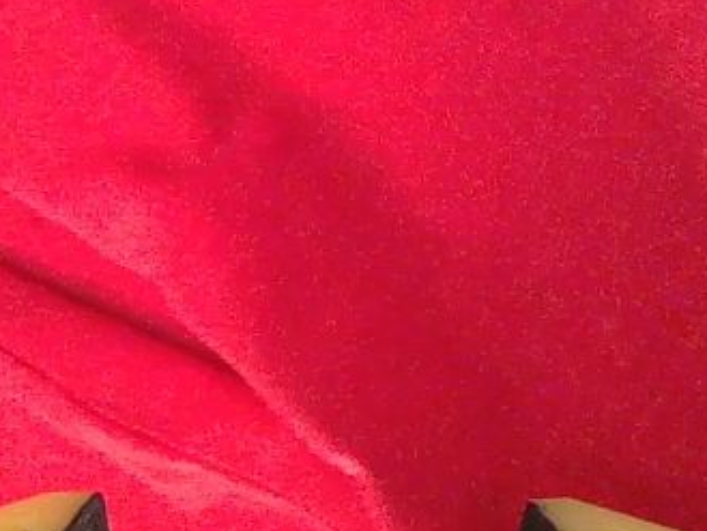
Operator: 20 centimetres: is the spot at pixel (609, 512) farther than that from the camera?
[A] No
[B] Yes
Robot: A
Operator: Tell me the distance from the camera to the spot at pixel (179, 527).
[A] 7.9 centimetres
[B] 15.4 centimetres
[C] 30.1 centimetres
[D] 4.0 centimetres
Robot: B
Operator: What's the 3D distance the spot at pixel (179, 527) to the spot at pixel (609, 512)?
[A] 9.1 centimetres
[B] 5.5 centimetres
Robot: A
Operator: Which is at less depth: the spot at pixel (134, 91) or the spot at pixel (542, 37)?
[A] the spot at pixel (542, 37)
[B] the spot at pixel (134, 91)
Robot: A
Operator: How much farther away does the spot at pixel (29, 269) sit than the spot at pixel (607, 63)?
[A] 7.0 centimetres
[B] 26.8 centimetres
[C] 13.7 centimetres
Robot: A
